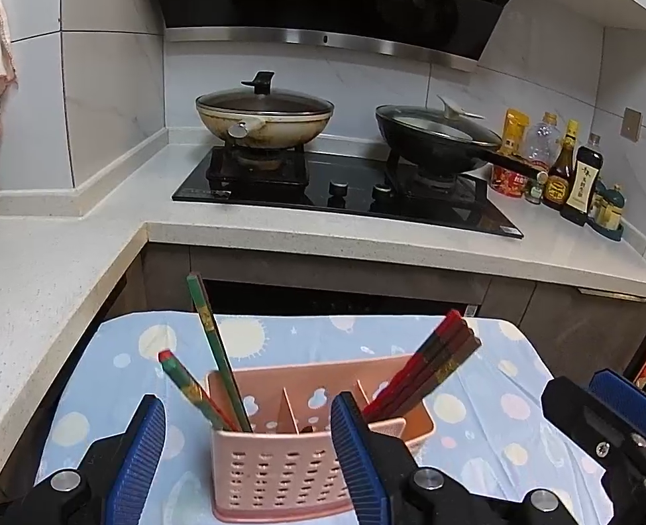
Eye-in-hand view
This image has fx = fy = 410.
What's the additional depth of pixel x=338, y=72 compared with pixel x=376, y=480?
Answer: Roughly 102.5 cm farther from the camera.
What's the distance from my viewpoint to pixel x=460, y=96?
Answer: I'd say 114.6 cm.
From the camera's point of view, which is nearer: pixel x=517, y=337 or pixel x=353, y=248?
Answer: Pretty sure it's pixel x=517, y=337.
